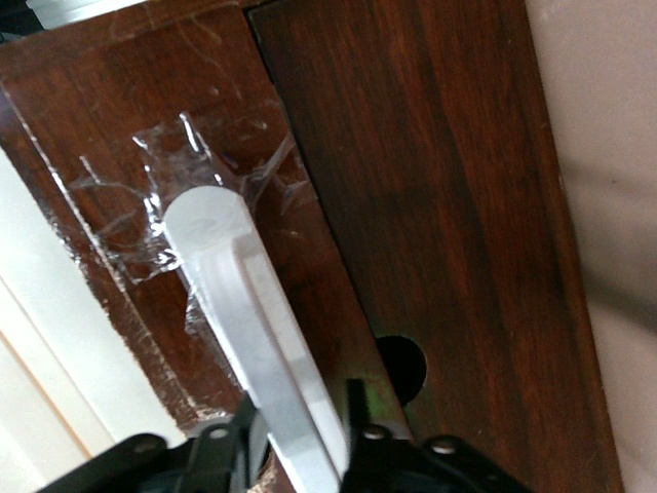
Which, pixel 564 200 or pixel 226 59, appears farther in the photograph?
pixel 564 200

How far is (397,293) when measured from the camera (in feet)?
0.599

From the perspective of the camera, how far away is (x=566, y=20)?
15.4 cm

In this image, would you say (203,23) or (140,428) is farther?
(140,428)

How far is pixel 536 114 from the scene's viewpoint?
0.174 metres

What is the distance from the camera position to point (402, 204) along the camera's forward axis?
17.1 centimetres

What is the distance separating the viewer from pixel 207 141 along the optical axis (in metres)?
0.137

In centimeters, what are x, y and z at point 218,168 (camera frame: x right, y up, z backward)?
(-4.0, 2.9, -13.9)

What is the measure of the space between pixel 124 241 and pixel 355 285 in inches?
3.68

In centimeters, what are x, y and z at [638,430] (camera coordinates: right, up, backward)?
(17.1, -10.0, -22.2)

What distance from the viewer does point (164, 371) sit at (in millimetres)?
161

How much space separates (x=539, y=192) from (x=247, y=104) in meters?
0.137

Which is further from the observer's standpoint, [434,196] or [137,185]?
[434,196]

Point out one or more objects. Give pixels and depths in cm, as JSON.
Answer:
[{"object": "white handle", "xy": [233, 281], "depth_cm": 12.0}]

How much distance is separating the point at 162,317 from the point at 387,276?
0.312 ft

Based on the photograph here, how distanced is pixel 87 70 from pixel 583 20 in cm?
17.5

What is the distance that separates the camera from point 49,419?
195 mm

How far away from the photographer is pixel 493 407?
8.51 inches
